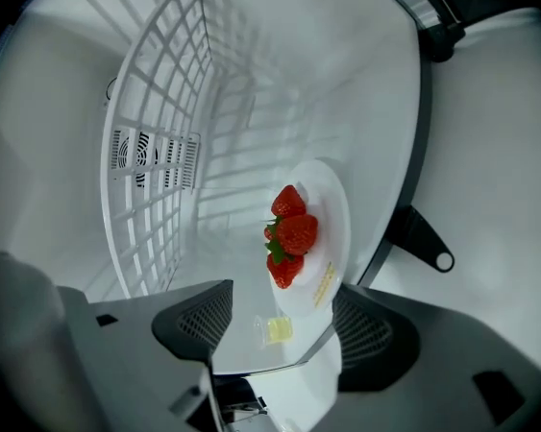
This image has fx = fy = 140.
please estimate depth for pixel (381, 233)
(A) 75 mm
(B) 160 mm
A
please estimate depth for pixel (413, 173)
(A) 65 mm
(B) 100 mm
A
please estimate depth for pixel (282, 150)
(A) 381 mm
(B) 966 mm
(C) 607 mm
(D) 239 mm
D
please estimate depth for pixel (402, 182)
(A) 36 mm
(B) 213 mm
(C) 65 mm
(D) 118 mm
C
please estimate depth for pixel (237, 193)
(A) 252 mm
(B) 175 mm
A
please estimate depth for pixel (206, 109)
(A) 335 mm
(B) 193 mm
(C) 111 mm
B
